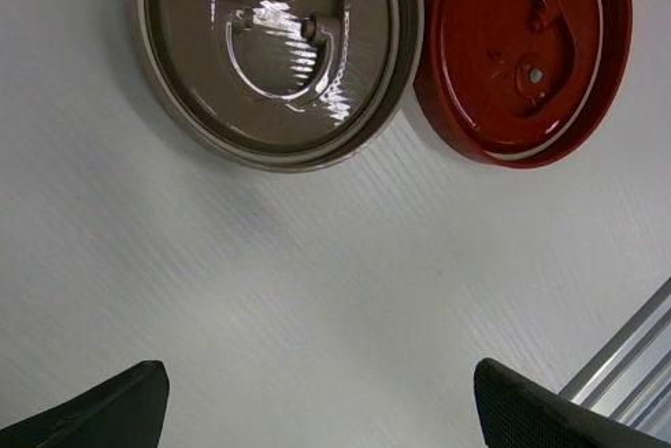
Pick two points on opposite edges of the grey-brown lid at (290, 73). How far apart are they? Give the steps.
Real span ≈ 10.9 cm
Opposite edges: (145, 73), (414, 73)
Span in the image = 414 − 145 = 269 px
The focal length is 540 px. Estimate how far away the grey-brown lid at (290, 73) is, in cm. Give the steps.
Distance = focal length × real span / span in the image = 540 × 10.9 / 269 = 21.9 cm
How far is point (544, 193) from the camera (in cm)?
29.2
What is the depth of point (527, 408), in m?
0.110
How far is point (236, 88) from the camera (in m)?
0.210
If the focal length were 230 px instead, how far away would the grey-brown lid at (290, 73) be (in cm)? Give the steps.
Distance = focal length × real span / span in the image = 230 × 10.9 / 269 = 9.3 cm
